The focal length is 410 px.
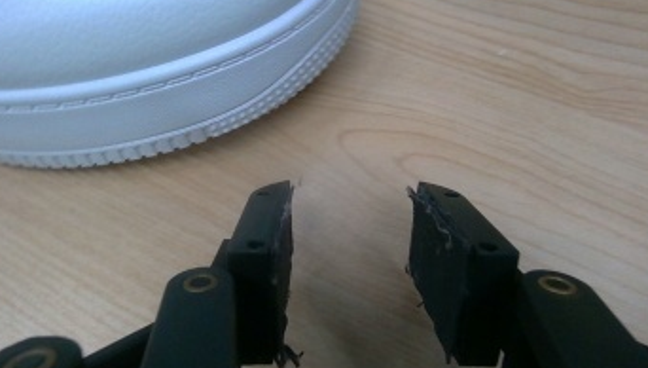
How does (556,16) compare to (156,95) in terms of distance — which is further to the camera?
(556,16)

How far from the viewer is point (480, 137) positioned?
0.457ft

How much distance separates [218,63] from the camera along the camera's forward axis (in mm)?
112

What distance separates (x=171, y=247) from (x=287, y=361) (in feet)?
0.162

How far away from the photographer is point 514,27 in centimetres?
16.4

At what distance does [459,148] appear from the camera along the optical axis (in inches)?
5.41

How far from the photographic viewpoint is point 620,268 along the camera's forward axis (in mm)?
117

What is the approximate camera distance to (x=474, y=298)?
72 mm

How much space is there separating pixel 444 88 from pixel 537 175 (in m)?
0.044

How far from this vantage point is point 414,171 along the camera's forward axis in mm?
134

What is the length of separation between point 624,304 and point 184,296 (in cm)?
11.5

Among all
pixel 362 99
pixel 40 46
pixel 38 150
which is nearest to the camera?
pixel 40 46

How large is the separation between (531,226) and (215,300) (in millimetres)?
99

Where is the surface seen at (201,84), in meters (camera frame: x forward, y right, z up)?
(0.114, -0.034, 0.027)

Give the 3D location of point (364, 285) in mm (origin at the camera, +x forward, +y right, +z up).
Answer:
(116, 11, -29)

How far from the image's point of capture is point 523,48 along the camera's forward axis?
158mm

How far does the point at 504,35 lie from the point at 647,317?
10.8 centimetres

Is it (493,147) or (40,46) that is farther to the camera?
(493,147)

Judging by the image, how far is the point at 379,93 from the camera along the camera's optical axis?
0.150 metres

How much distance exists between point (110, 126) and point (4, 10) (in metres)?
0.035

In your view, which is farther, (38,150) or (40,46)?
(38,150)

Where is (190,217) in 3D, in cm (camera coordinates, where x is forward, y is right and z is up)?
(12.9, -4.2, -1.1)

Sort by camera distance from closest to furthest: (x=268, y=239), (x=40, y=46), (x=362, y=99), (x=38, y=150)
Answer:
(x=268, y=239) → (x=40, y=46) → (x=38, y=150) → (x=362, y=99)
